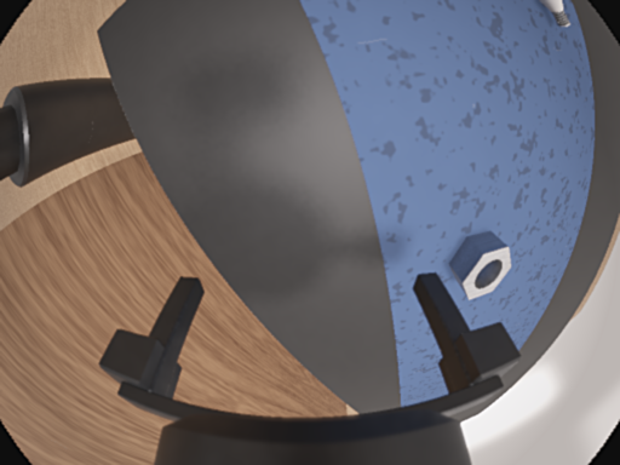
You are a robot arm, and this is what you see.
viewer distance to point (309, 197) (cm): 11
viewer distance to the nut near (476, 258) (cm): 11
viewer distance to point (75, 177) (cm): 76
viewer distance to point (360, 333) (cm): 16
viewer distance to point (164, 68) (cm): 7
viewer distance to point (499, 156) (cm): 9
